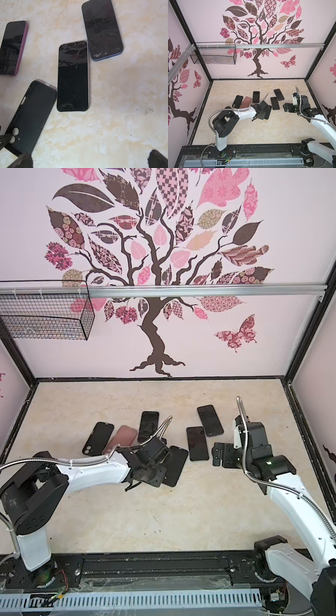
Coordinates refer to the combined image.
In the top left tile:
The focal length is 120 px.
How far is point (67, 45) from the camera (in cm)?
27.9
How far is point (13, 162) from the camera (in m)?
0.080
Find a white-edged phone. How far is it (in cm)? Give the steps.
Location: (72, 76)
Edge pixels: (72, 42), (72, 111)
Apparent span = 111 - 42 = 69 px
Actual span ≈ 14.6 cm
Depth = focal length · actual span / apparent span = 120 · 14.6 / 69 = 25.4 cm
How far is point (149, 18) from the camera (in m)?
0.253
